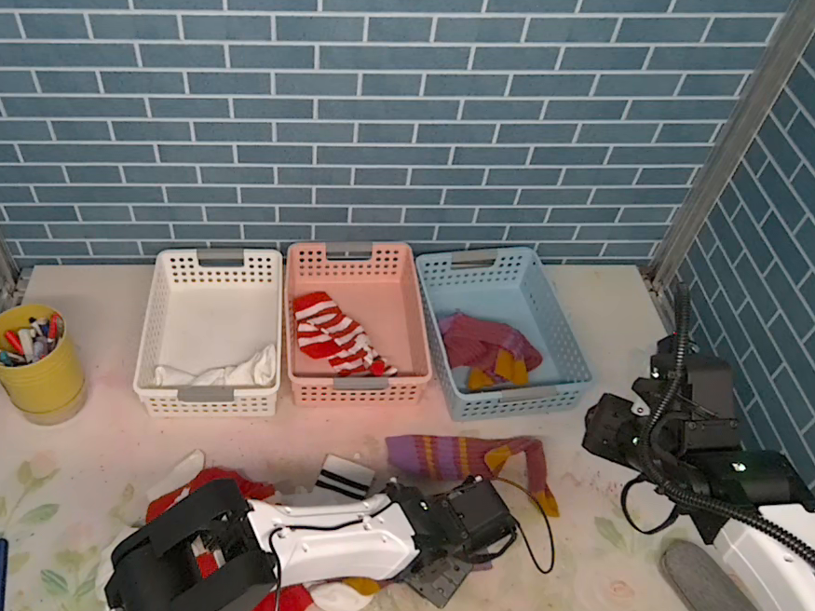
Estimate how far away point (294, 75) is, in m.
0.975
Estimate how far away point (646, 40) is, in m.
0.945
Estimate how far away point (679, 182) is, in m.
1.132
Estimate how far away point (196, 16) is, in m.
0.914
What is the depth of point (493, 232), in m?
1.201
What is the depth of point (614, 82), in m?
0.995
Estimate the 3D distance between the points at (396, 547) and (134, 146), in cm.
75.5
